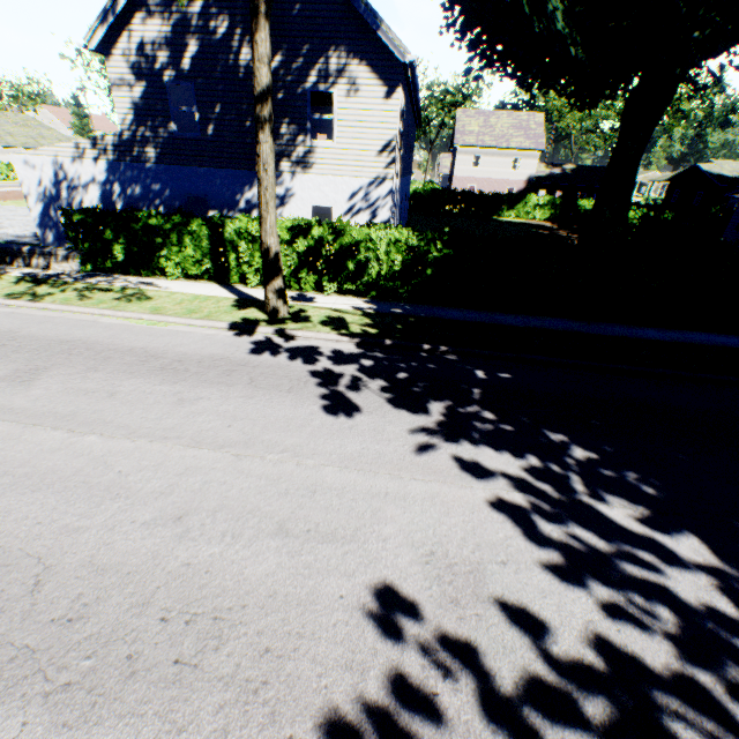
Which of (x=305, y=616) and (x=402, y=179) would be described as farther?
(x=402, y=179)

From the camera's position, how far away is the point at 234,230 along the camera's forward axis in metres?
12.2

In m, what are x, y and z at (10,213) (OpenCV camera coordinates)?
(-22.77, -9.94, 23.47)

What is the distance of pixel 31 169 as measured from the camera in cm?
1477

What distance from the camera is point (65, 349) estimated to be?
8078 millimetres

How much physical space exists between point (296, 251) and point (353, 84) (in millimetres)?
5864

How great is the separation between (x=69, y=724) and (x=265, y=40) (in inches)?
412

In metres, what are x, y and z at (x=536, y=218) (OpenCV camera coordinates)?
(17.16, -15.50, 38.00)

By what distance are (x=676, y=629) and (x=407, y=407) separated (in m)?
4.40

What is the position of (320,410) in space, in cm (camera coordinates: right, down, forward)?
(-88, 73, 662)

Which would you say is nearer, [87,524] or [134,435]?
[87,524]

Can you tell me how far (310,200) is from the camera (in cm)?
1394

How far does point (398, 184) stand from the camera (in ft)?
54.4

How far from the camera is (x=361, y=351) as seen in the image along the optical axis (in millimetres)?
8852

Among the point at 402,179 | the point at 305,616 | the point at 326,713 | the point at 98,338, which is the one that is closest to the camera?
the point at 326,713

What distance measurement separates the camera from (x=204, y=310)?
10.3 meters

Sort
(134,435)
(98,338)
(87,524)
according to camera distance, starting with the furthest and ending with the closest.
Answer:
(98,338) → (134,435) → (87,524)

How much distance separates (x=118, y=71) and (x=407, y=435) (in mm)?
16193

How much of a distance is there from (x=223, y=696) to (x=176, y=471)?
2873 millimetres

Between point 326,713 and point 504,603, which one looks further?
point 504,603

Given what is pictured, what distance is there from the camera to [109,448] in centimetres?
546

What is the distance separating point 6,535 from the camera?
416 centimetres

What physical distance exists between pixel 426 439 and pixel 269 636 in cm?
350
